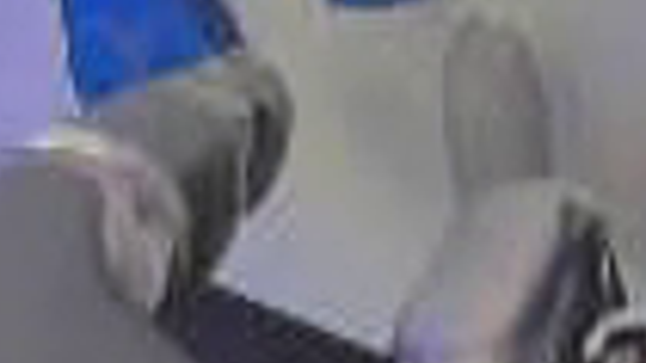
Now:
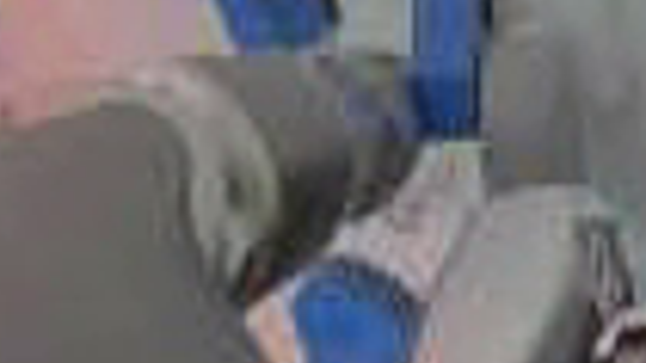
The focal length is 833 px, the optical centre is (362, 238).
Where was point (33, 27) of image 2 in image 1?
out of view
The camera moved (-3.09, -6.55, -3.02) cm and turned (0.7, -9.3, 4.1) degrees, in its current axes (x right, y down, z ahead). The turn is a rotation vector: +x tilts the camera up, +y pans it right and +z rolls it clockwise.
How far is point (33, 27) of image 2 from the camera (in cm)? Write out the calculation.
Match in image 1: out of view, so can't triangulate
Estimated depth ~ 26.0 cm
